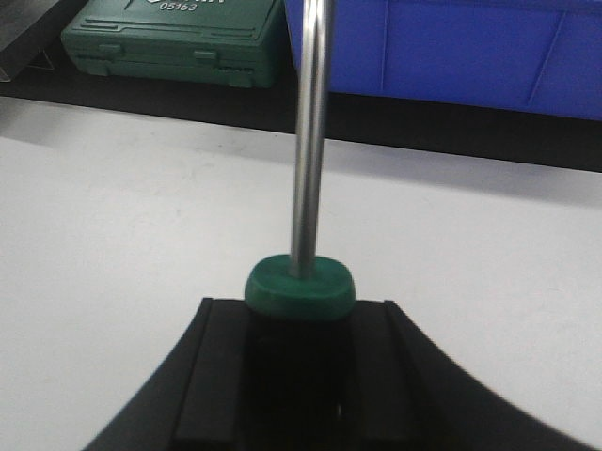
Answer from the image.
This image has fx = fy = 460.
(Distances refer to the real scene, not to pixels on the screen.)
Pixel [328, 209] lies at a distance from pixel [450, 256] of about 162mm.
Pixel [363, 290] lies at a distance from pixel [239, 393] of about 473mm.
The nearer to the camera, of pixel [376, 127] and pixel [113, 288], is pixel [113, 288].
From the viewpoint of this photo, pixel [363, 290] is 537mm away.
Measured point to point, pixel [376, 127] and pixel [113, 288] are 414mm apart.
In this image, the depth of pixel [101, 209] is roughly 648mm.
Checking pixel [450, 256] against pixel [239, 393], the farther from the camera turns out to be pixel [450, 256].
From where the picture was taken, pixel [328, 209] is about 616mm away.
